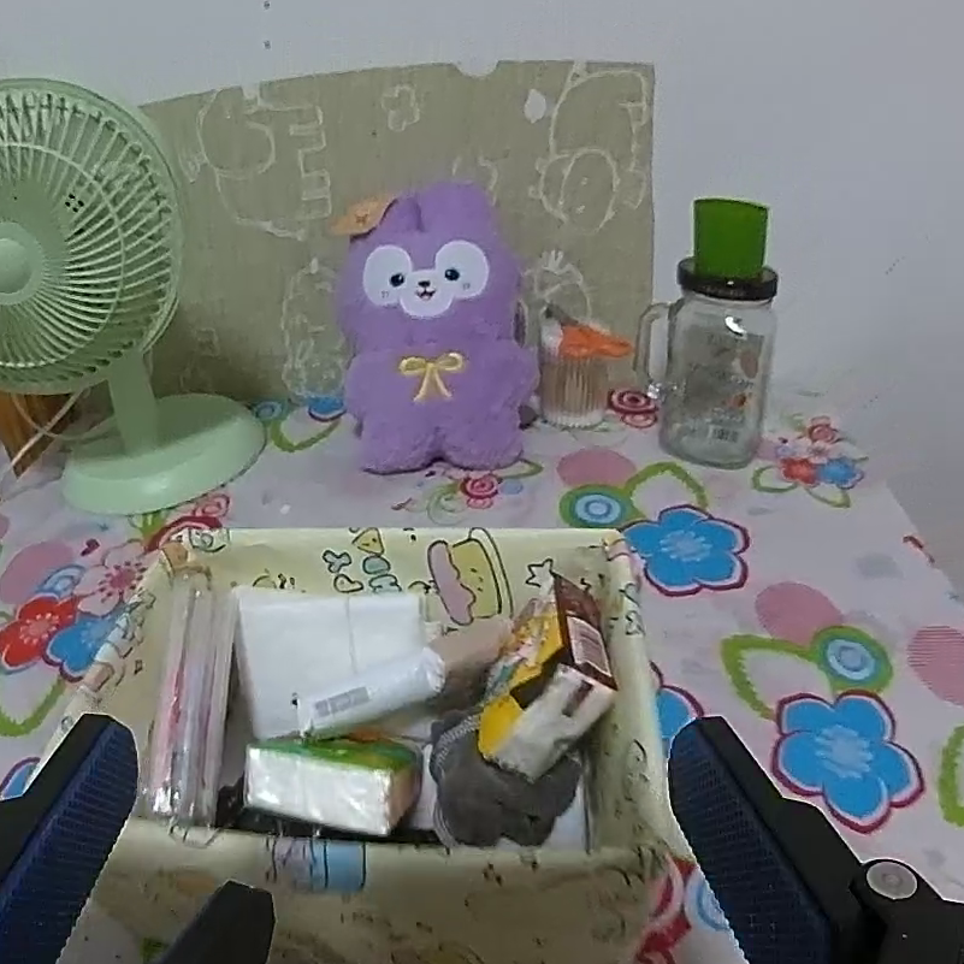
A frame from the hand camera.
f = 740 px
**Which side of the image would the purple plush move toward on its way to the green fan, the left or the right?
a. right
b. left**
b

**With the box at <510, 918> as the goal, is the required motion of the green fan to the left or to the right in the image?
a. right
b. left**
a

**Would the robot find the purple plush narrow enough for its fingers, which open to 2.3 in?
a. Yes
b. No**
b

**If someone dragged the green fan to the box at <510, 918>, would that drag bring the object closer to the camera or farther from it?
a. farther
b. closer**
b

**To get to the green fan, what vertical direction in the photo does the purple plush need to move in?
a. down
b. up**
b

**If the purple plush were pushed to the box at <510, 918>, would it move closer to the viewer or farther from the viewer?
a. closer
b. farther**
a

